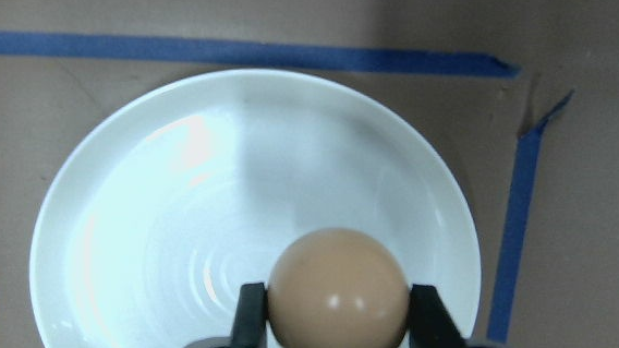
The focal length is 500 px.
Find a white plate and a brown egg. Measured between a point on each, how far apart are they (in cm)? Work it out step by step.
White plate: at (174, 207), depth ≈ 21.4 cm
Brown egg: at (337, 286), depth ≈ 13.4 cm
Gap across the image ≈ 6.3 cm
Depth gap = 21.4 - 13.4 = 8.0 cm
Distance = √(gap across the image² + depth gap²) = √(6.3² + 8.0²) = 10.2 cm
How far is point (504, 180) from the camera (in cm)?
21.7
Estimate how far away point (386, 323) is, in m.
0.133
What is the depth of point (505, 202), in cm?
21.9
